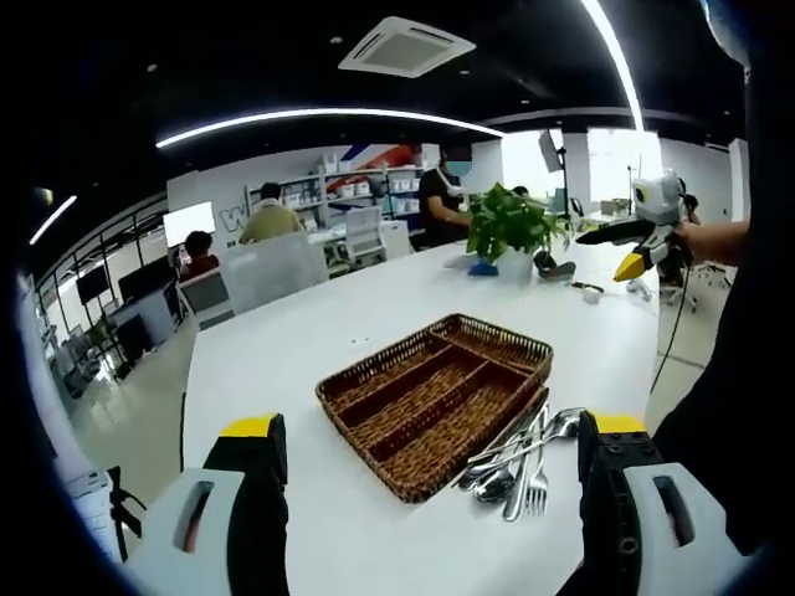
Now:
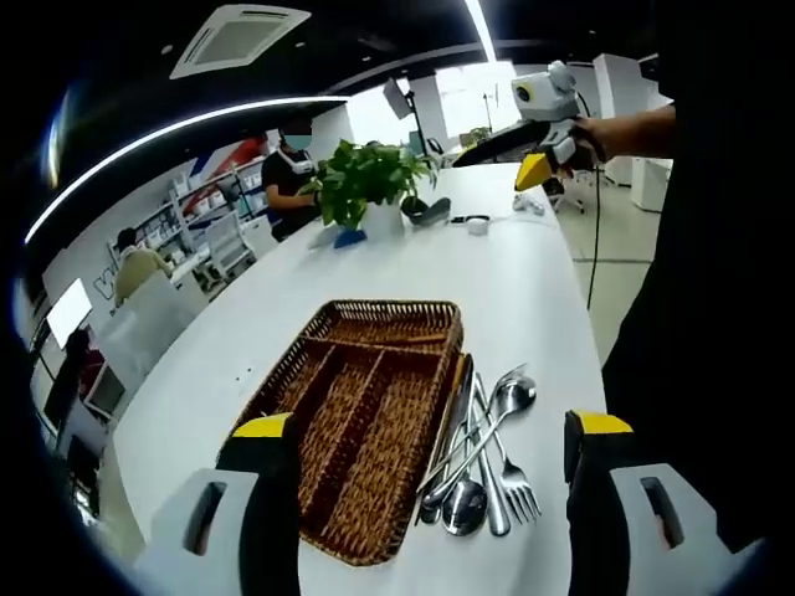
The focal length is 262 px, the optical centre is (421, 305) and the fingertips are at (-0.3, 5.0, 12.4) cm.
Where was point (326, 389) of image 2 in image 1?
[430, 374]
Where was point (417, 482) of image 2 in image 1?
[470, 456]
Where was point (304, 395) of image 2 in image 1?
[411, 372]
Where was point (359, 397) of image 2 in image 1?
[454, 387]
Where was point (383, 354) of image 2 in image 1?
[486, 363]
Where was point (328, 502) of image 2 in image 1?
[394, 447]
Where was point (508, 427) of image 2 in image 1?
[554, 446]
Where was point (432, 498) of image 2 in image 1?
[476, 471]
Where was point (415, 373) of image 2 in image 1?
[503, 386]
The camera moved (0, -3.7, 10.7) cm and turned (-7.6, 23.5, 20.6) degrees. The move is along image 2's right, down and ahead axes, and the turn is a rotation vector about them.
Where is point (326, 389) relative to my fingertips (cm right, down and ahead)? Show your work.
In image 1: (430, 374)
Lens distortion: too large to triangulate
Depth ≈ 34.3 cm
Right of the camera ≈ -13.7 cm
Down from the camera ≈ 12.0 cm
From the fingertips = (right, down, depth) − fingertips = (-13.7, 12.0, 34.3) − (-0.3, 5.0, 12.4) = (-13.4, 7.0, 21.9) cm
If I closed now, would that point be between the fingertips? no
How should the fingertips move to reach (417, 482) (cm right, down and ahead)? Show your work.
In image 1: (470, 456)
Lens distortion: too large to triangulate
Depth ≈ 21.8 cm
Right of the camera ≈ -0.4 cm
Down from the camera ≈ 17.6 cm
From the fingertips = (right, down, depth) − fingertips = (-0.4, 17.6, 21.8) − (-0.3, 5.0, 12.4) = (-0.1, 12.6, 9.4) cm
If I closed now, would that point be between the fingertips? no
